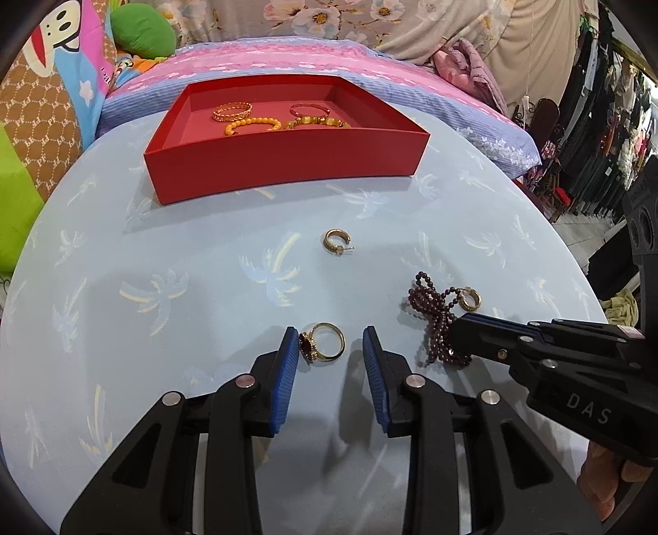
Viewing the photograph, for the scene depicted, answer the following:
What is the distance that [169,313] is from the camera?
12.3 centimetres

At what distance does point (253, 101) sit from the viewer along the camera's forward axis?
31.6 centimetres

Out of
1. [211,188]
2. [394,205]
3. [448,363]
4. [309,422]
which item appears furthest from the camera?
[394,205]

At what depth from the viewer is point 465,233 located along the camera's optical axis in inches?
7.96

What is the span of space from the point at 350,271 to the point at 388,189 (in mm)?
102

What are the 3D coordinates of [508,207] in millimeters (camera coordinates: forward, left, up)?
(253, -224, 75)

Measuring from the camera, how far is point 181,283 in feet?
0.442

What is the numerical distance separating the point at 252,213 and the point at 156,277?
0.082 metres

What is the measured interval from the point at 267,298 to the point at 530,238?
288 mm

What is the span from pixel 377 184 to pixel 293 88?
0.818 ft

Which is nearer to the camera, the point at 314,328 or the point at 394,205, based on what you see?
the point at 314,328

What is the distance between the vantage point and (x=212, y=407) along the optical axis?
63mm

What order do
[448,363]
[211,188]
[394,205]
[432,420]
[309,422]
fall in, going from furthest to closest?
[394,205]
[211,188]
[448,363]
[309,422]
[432,420]

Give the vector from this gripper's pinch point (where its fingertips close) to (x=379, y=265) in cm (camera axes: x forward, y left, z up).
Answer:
(3.6, -3.4, 3.6)

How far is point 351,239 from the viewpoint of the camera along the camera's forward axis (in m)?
0.176

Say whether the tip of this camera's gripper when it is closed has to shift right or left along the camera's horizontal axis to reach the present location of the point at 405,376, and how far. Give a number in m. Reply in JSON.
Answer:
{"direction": "right", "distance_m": 0.027}

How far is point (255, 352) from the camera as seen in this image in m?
0.120

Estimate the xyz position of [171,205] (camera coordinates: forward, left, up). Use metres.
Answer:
(0.171, 0.127, 0.050)

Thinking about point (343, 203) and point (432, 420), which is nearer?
point (432, 420)

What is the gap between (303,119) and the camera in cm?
28.0

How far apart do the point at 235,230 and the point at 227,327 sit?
71 millimetres

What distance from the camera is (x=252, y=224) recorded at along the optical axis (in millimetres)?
170

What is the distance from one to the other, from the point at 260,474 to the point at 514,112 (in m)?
1.696

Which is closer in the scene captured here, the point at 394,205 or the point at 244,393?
the point at 244,393

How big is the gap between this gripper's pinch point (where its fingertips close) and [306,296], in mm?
26

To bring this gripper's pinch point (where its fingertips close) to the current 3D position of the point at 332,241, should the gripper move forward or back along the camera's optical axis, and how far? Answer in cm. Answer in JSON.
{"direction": "forward", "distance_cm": 4.1}

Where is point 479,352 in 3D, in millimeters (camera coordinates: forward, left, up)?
(109, -78, -44)
